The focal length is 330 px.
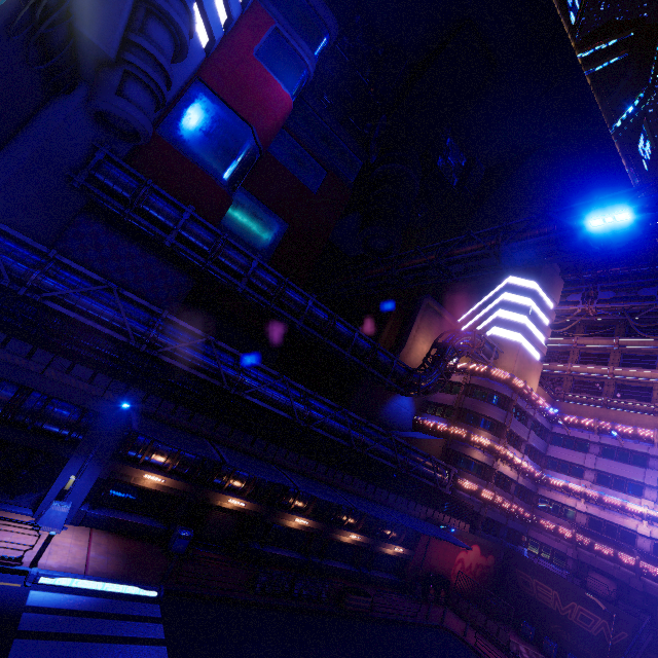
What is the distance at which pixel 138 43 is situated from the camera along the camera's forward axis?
47.7ft

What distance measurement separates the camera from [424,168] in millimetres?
61406

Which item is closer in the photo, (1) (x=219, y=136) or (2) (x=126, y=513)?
(2) (x=126, y=513)

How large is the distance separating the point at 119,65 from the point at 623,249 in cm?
2610

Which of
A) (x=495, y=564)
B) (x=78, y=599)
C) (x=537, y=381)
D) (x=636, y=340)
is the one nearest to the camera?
(x=78, y=599)

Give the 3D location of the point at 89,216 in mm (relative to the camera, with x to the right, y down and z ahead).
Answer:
(-13589, -6400, 18703)

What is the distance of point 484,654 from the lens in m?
22.5

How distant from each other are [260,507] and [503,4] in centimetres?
6974

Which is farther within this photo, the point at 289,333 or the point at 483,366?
the point at 289,333

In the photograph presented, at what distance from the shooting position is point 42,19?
11898mm

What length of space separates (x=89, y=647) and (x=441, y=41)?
75.2 meters

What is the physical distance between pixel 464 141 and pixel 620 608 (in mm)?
72875

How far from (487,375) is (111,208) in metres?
37.8

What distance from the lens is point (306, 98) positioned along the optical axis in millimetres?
36562

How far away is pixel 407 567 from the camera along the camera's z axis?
2758cm

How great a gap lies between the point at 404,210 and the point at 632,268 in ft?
105

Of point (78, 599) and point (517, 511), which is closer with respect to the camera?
point (78, 599)

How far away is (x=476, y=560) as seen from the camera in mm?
32188

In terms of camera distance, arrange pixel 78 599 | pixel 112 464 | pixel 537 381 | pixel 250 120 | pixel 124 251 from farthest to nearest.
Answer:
pixel 537 381
pixel 250 120
pixel 124 251
pixel 112 464
pixel 78 599

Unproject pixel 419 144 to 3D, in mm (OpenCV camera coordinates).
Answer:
(15652, -31746, 56594)

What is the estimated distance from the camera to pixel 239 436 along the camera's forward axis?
19828 millimetres

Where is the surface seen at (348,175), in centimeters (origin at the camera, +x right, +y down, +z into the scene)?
(230, -1857, 3975)

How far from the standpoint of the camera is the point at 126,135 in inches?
637
